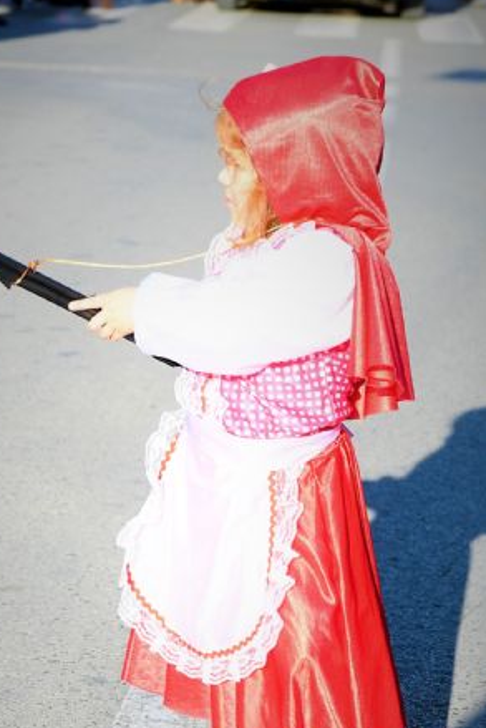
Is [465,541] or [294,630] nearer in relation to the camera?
[294,630]

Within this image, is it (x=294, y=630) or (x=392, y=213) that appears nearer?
(x=294, y=630)

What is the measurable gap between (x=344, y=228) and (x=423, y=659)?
129 cm

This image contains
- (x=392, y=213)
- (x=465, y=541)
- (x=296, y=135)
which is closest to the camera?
(x=296, y=135)

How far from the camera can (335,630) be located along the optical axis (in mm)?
2630

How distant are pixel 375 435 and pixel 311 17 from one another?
14199 millimetres

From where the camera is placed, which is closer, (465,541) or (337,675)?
(337,675)

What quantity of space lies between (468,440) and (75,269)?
2220mm

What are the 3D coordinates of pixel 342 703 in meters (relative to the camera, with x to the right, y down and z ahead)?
(0.17, 0.59, 2.65)

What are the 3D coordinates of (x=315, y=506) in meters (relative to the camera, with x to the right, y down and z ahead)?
(0.13, 0.24, 2.64)

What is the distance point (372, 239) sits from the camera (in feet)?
8.37

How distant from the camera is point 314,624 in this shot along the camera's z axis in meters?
2.62

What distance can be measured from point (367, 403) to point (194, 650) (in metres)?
0.52

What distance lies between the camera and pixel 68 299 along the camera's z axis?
104 inches

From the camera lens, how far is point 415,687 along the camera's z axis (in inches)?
130

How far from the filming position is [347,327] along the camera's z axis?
100 inches

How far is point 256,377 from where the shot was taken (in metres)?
2.61

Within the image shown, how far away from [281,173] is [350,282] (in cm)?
21

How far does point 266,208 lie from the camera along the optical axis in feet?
8.43

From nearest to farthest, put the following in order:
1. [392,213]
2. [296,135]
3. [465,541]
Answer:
1. [296,135]
2. [465,541]
3. [392,213]

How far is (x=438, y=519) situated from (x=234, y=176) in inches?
76.3

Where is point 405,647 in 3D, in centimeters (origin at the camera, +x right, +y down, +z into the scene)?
(37, 65, 349)

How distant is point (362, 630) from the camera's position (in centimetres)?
266
